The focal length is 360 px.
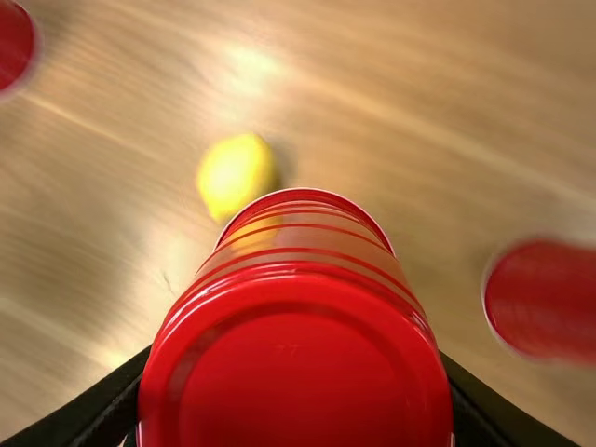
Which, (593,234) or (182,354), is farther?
(593,234)

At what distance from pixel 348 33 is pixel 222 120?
131 mm

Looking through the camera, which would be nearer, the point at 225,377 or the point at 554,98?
the point at 225,377

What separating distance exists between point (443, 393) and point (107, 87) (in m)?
0.343

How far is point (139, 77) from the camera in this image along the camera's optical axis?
1.016 feet

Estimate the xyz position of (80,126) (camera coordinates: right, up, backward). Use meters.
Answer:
(-0.182, 0.085, -0.308)

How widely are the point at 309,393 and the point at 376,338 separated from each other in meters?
0.017

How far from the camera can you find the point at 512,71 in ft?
0.972

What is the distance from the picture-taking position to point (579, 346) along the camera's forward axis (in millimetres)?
204

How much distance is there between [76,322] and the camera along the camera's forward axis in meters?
0.291

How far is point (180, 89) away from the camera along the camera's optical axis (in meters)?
0.307

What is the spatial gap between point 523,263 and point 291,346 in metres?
0.259

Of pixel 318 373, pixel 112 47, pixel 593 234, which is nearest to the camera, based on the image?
pixel 318 373

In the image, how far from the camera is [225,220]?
10.67 inches

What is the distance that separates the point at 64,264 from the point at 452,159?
0.329 metres

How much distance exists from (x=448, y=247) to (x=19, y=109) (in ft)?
1.251

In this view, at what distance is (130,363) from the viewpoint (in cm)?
7.6

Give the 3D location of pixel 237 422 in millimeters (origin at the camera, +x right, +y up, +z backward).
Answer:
(-11, -39, -71)

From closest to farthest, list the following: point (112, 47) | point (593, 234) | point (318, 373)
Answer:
point (318, 373), point (593, 234), point (112, 47)

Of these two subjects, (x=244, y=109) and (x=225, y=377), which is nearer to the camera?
(x=225, y=377)

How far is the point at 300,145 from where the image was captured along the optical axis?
0.298 meters

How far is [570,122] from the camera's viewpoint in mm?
291

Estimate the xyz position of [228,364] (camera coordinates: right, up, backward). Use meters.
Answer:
(-0.012, -0.027, -0.069)
